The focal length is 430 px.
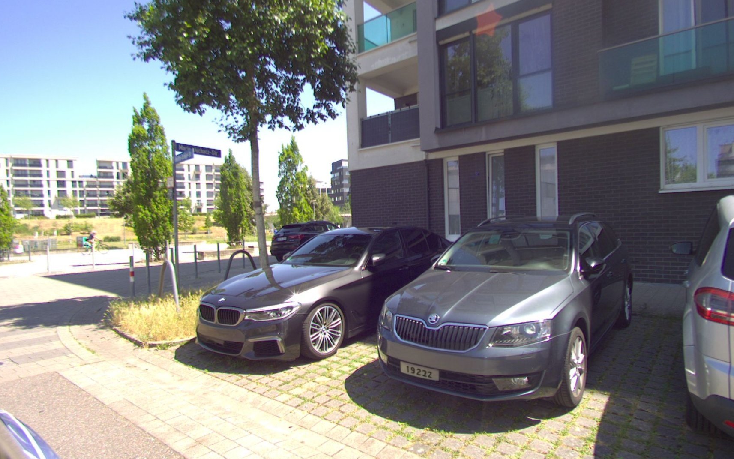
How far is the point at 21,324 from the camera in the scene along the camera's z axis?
7369 mm

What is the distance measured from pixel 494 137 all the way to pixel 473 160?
1.04 m

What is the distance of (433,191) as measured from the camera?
38.4 ft

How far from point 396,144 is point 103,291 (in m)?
8.76

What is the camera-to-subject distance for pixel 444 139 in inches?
425

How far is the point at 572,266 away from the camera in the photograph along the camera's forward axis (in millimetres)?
3835

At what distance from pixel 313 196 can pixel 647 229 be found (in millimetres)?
46317

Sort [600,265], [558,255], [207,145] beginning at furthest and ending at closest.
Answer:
[207,145], [558,255], [600,265]

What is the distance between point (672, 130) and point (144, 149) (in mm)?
20281

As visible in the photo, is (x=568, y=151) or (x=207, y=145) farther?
(x=568, y=151)

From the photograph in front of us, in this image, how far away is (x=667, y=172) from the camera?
8441 millimetres

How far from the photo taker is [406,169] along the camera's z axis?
40.3 ft

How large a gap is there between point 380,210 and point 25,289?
10.1 metres

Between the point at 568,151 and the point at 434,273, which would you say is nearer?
the point at 434,273

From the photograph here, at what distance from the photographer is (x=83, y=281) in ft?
44.7

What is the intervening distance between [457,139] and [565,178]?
2673 mm

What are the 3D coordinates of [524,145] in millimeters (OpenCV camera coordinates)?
(3718, -1919, 10034)

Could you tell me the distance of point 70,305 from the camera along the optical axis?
9263 mm

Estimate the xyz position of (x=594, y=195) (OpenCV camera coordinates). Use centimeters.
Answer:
(490, -71, 910)

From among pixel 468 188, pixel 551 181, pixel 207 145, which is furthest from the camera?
pixel 468 188

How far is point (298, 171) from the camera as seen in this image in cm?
2822

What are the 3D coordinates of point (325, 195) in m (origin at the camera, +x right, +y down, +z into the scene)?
(-5.06, -4.12, 53.23)

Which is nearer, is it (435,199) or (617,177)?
(617,177)
